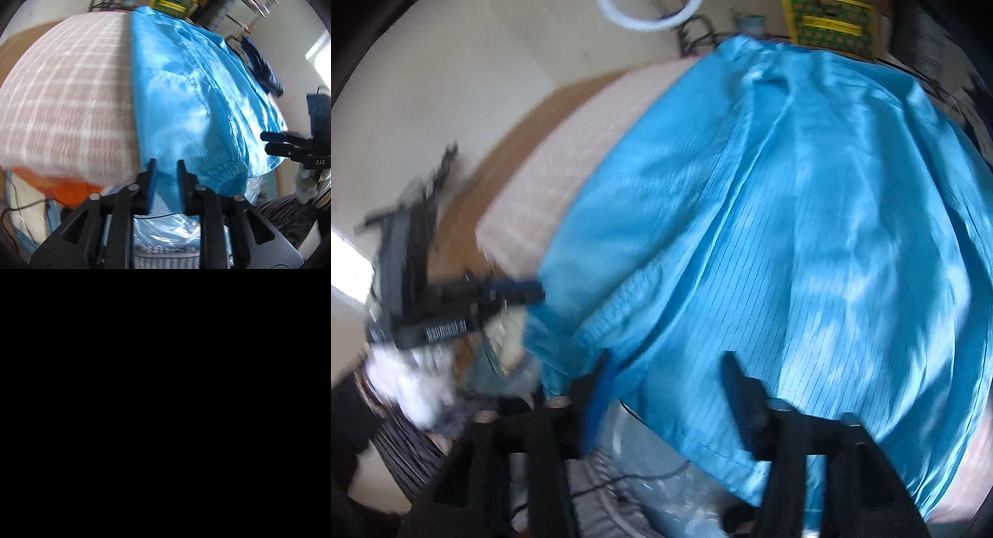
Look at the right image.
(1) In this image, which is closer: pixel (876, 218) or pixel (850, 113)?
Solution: Pixel (876, 218).
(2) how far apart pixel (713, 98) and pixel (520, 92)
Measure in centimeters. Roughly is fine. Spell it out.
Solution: Two hundred sixty-five centimetres.
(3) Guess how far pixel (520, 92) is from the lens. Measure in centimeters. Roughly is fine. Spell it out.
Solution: One hundred sixty-six centimetres.
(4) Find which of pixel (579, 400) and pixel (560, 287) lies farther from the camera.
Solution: Pixel (560, 287).
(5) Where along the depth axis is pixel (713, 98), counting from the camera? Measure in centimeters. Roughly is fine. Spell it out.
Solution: Twenty-six centimetres.
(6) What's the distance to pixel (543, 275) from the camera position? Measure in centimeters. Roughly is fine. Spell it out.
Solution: Twenty-one centimetres.
